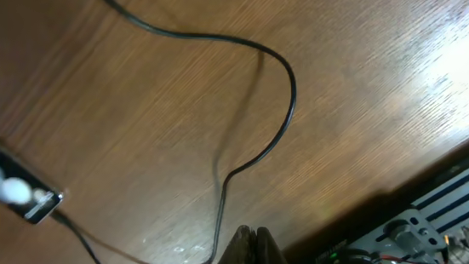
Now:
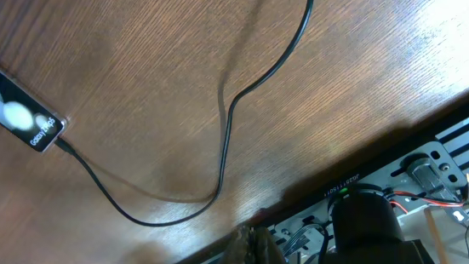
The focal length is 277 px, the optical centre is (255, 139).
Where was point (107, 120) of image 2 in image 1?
[105, 193]
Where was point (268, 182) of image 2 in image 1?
hidden
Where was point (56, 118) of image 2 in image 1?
[55, 192]
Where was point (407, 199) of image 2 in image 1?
[393, 262]
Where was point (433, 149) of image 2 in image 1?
[412, 216]
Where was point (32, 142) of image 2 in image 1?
[27, 215]
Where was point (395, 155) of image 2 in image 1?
[378, 221]
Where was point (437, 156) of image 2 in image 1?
[415, 222]
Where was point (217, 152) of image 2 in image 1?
[211, 221]
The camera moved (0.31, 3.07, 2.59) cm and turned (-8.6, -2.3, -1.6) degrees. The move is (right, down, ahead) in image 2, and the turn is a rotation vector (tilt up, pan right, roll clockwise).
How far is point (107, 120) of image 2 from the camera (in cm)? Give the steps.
Same point in image 1: (105, 193)
Lens distortion: small
Corrected for the turn = (105, 193) rotated by (8.6, 2.3, 1.6) degrees = (121, 146)
Parallax in y = 146 - 120 = 26 px
Pixels from centre = 146 - 139 = 7 px
Depth = (focal length * move down - pixels from centre * move ahead) / parallax = (277 * 3.07 - 7 * 2.59) / 26 = (850.39 - 18.13) / 26 = 832.26 / 26 = 32.0 cm
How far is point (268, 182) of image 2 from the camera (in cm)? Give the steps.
Same point in image 1: hidden, so can't triangulate
Estimated depth: about 33.3 cm
